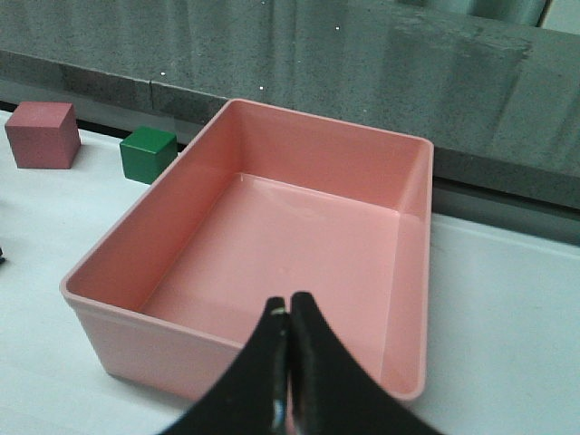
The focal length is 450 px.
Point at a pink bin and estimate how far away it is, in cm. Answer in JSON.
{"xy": [283, 201], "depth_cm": 54.6}
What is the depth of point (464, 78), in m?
0.696
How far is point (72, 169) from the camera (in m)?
0.558
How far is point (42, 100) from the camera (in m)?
0.620
